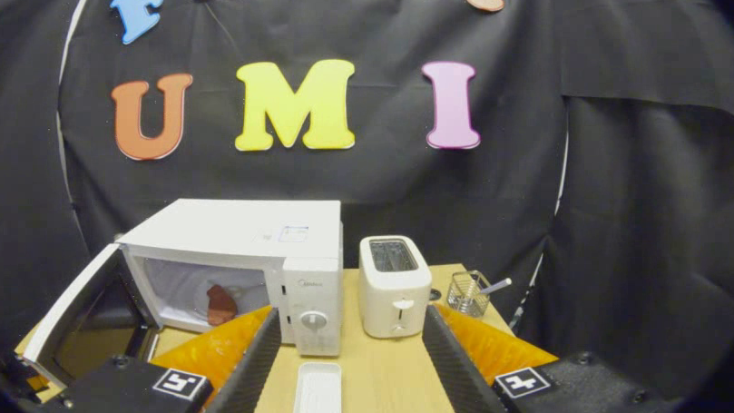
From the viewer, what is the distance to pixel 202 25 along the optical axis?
656 mm

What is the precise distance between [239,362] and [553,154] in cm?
108.9

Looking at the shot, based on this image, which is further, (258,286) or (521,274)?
(521,274)

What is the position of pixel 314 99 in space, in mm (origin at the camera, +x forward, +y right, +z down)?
(816, -156, -370)

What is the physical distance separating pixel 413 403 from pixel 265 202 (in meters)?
0.591

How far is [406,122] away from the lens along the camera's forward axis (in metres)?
0.841

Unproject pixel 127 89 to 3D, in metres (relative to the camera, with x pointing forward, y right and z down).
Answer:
(0.670, -0.827, -0.464)

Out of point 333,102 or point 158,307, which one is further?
point 333,102

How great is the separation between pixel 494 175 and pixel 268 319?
91.7cm

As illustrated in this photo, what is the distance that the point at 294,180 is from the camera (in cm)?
87.3

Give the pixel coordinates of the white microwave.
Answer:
[246, 235]

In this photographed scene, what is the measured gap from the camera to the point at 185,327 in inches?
18.61

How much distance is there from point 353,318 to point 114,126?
3.465 ft

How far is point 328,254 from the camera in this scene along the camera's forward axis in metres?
0.447

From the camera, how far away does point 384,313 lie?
20.88 inches

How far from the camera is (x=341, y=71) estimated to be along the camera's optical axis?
0.796 meters

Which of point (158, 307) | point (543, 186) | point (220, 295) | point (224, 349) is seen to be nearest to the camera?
point (224, 349)

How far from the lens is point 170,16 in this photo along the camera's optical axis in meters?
0.608

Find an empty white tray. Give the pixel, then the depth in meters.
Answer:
(317, 396), 0.383 meters

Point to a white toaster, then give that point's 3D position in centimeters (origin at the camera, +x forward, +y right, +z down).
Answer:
(395, 287), at (51.8, 5.4, 17.0)
